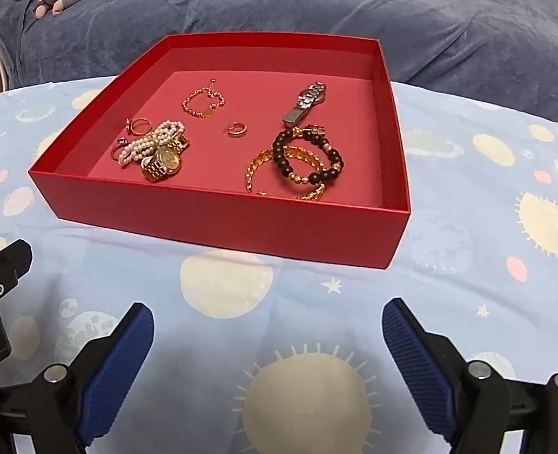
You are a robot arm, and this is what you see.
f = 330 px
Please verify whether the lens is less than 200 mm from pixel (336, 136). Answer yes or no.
no
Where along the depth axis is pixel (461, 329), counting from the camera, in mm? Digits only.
161
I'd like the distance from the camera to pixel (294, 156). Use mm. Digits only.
250
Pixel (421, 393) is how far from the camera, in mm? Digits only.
78
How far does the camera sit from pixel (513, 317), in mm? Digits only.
161
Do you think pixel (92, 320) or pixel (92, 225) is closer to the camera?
pixel (92, 320)
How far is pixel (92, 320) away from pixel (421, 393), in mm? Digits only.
173
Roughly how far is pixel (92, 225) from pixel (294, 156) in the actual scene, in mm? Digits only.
160
